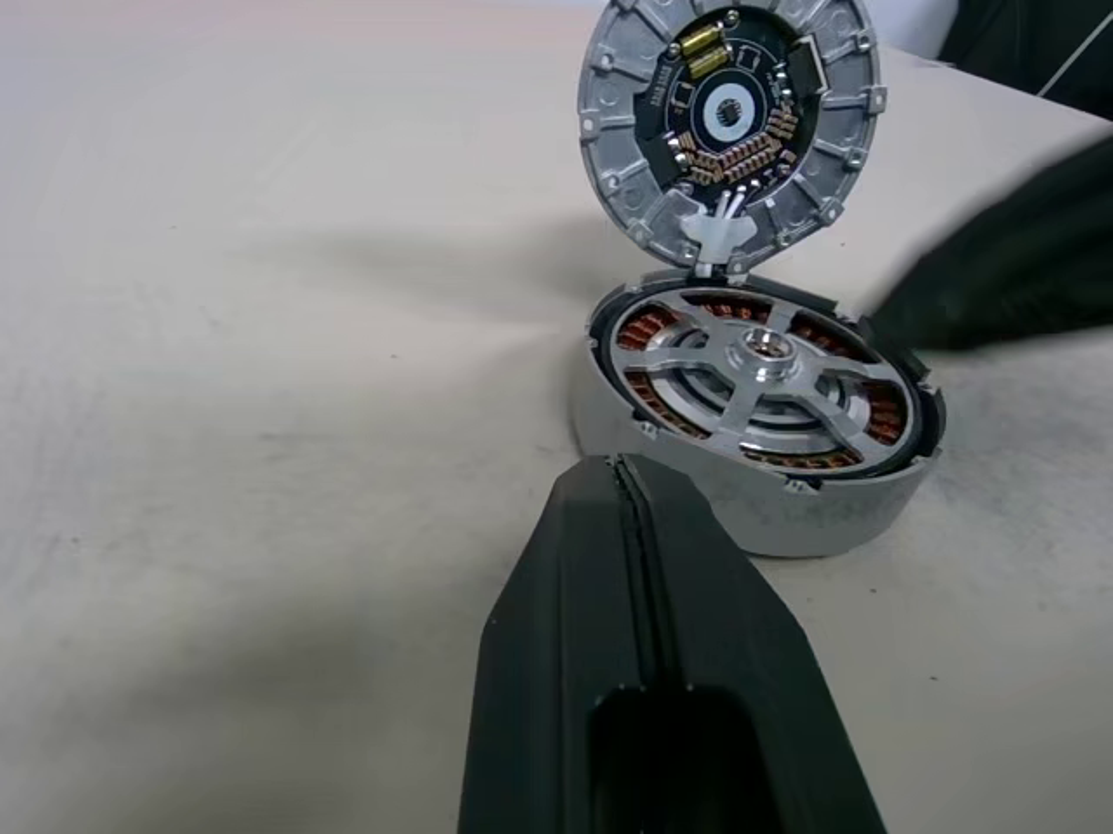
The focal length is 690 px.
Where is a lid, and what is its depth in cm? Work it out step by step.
Location: (727, 113)
Endpoints: (581, 138), (872, 138)
Apparent size = 872 - 581 = 291 px
Real size ≈ 8.5 cm
Depth = focal length * real size / apparent size = 690 * 8.5 / 291 = 20.2 cm
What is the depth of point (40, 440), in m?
0.162
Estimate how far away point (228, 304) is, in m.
0.214
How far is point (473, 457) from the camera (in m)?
0.177
